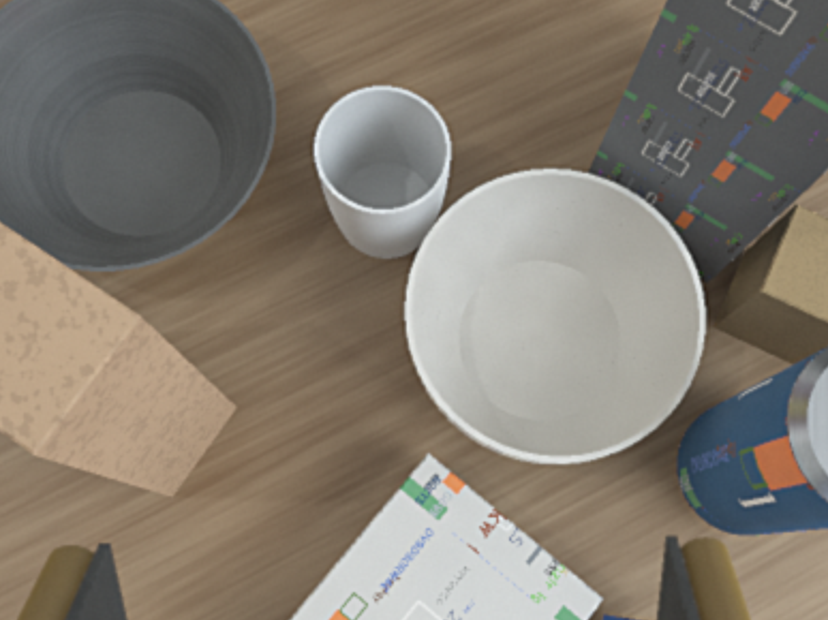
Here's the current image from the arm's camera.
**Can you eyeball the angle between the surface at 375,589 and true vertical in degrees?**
90°.

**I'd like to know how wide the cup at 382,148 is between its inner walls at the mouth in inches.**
1.8 in.

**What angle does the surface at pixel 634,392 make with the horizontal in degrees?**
55°.

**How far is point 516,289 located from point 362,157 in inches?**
3.2 in.

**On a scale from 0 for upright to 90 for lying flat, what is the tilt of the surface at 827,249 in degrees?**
90°.

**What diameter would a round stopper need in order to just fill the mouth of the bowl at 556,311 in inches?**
4.1 in.

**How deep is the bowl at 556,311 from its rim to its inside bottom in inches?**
1.9 in.

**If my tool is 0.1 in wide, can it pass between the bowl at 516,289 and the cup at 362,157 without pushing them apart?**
Yes.

